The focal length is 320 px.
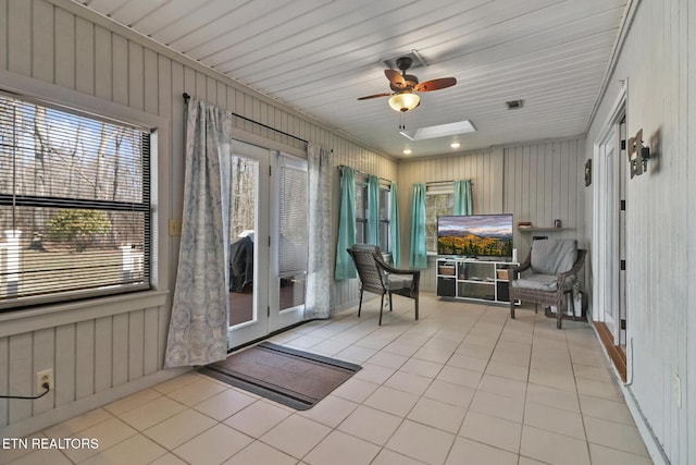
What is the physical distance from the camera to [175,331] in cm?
250

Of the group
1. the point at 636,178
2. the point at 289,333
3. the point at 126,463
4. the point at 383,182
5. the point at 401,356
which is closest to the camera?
the point at 126,463

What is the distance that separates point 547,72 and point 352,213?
8.80 feet

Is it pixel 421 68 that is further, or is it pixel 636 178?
pixel 421 68

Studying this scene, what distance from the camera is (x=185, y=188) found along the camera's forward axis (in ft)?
8.34

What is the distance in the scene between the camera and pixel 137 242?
2369mm

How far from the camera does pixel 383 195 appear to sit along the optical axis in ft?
19.1

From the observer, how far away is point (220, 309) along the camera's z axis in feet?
8.95

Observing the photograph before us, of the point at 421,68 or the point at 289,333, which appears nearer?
the point at 421,68

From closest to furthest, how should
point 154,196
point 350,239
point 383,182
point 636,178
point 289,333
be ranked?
point 636,178 < point 154,196 < point 289,333 < point 350,239 < point 383,182

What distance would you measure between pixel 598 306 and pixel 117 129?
4.85 meters

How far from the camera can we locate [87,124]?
2.09 metres

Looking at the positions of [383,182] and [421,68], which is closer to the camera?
[421,68]

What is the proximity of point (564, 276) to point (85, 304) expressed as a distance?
14.9ft

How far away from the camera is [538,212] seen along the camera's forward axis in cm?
498

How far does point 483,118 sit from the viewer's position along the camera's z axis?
3936 millimetres

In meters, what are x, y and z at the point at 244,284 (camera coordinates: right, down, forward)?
(-1.09, 0.55, 3.38)

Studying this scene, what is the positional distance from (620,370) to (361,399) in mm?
1866

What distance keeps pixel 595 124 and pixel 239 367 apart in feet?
14.9

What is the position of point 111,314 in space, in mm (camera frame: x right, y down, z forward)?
(-1597, 551, 2172)

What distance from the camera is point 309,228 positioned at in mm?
3949

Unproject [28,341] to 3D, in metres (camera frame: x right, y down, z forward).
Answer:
(-1.83, 0.62, 1.84)

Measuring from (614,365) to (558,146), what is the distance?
3474mm
